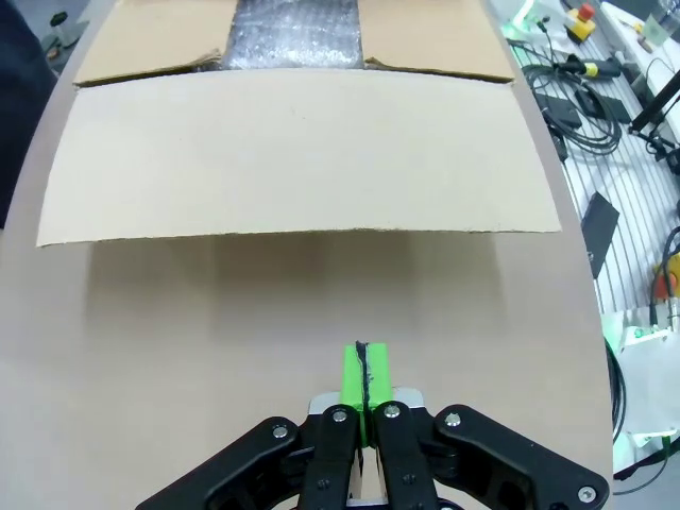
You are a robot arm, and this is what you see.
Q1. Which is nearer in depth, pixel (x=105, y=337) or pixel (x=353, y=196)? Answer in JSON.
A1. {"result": "pixel (x=353, y=196)"}

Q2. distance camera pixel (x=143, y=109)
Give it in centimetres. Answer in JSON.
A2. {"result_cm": 22}

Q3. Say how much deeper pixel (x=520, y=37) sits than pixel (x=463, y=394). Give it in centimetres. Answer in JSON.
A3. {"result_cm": 36}

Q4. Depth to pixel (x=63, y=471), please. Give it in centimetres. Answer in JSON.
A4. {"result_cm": 23}

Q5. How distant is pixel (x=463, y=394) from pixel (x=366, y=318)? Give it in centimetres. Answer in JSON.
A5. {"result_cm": 10}

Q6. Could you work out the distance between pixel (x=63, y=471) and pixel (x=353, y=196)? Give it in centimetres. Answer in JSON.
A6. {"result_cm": 32}

